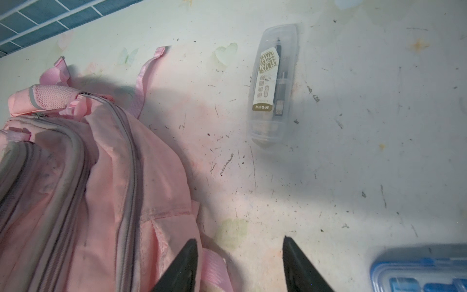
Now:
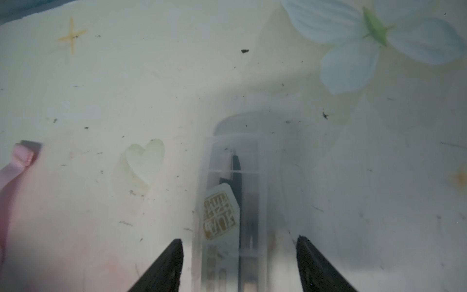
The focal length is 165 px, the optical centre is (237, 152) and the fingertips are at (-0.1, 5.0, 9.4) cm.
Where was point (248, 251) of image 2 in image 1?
[281, 79]
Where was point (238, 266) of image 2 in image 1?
[275, 85]
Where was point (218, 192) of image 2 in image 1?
[268, 51]
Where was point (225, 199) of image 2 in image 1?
[272, 54]
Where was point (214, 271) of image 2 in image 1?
[262, 87]
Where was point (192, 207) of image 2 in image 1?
[250, 74]
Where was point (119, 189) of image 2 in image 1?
[210, 69]
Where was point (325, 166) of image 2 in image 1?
[331, 47]
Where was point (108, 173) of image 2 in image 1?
[204, 62]
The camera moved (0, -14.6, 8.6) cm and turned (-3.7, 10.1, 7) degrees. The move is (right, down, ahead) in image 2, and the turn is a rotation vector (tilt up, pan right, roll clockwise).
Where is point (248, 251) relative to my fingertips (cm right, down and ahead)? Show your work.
In image 1: (281, 79)
Lens distortion: small
Corrected for the turn = (281, 79) rotated by (3.7, -10.1, -7) degrees = (242, 65)
Parallax in y = 65 − 251 = -186 px
Pixels from centre = 65 − 152 = -87 px
Depth = (focal length × move down − pixels from centre × move ahead) ÷ parallax = (165 × (-14.6) − (-87) × 8.6) ÷ (-186) = (-2409 − (-748.2)) ÷ (-186) = -1660.8 ÷ (-186) = 8.9 cm
Right of the camera ≈ 0.6 cm
Down from the camera ≈ 5.0 cm
From the fingertips = (right, down, depth) − fingertips = (0.6, 5.0, 8.9) − (-0.1, 5.0, 9.4) = (0.7, 0.0, -0.5) cm
Between the fingers? yes
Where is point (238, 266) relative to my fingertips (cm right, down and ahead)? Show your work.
In image 1: (275, 85)
Lens distortion: small
Corrected for the turn = (275, 85) rotated by (3.7, -10.1, -7) degrees = (237, 71)
Parallax in y = 71 − 266 = -195 px
Pixels from centre = 71 − 152 = -81 px
Depth = (focal length × move down − pixels from centre × move ahead) ÷ parallax = (165 × (-14.6) − (-81) × 8.6) ÷ (-195) = (-2409 − (-696.6)) ÷ (-195) = -1712.4 ÷ (-195) = 8.8 cm
Right of the camera ≈ 0.1 cm
Down from the camera ≈ 5.7 cm
From the fingertips = (right, down, depth) − fingertips = (0.1, 5.7, 8.8) − (-0.1, 5.0, 9.4) = (0.2, 0.7, -0.6) cm
Between the fingers? yes
